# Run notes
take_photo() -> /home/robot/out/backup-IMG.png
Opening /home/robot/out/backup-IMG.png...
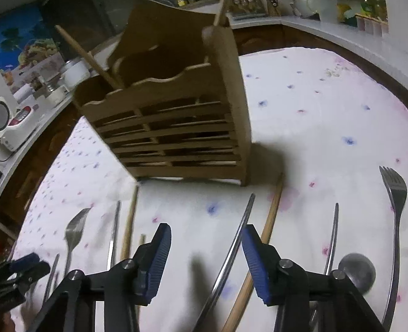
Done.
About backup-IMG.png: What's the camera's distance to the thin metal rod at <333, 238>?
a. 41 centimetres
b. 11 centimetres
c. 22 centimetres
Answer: b.
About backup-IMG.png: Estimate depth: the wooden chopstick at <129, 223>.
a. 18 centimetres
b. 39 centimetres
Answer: a.
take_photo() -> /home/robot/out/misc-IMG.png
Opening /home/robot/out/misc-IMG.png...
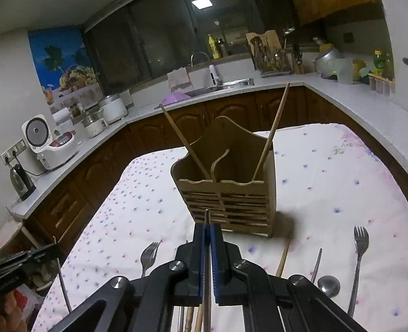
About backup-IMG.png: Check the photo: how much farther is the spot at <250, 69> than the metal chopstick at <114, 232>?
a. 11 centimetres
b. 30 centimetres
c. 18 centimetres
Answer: c.
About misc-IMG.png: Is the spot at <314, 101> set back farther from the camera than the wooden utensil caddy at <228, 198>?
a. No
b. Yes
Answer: b.
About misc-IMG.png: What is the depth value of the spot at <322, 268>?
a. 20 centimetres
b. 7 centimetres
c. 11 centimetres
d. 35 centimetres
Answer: a.
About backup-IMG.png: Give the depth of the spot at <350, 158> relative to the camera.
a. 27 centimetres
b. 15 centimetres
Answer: b.
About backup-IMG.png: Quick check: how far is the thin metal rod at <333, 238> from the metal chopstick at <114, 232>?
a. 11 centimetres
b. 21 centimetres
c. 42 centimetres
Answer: b.
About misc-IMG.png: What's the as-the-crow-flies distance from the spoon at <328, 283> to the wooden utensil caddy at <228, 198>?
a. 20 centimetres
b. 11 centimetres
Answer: a.
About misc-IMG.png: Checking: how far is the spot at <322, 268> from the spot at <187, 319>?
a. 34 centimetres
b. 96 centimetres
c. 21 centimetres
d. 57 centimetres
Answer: c.
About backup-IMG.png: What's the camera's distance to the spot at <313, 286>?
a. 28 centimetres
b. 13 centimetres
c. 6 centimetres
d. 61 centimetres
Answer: c.
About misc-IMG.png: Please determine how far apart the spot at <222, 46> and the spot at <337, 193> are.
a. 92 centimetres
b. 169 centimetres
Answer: b.
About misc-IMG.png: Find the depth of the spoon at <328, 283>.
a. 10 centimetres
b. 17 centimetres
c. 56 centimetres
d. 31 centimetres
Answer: b.
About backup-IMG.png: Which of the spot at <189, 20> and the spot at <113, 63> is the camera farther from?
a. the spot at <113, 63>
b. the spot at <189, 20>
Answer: a.
